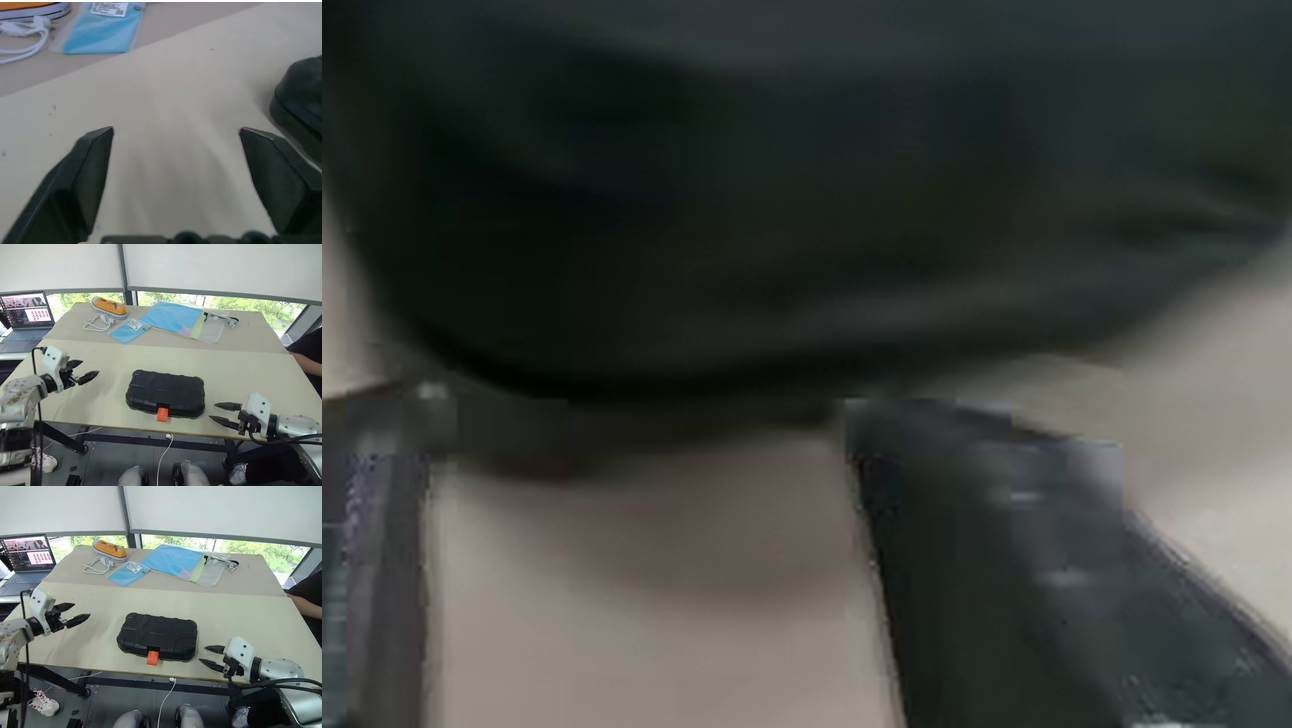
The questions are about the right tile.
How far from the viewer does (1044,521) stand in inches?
3.31

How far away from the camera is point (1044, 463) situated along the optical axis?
0.302ft

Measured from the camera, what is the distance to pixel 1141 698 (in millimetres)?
72

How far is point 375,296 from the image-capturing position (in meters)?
0.154

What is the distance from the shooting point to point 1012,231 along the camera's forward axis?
0.160 metres

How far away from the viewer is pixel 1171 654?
75 millimetres

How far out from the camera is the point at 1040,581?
0.079 meters

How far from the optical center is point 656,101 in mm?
129

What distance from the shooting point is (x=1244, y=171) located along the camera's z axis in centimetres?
17.6
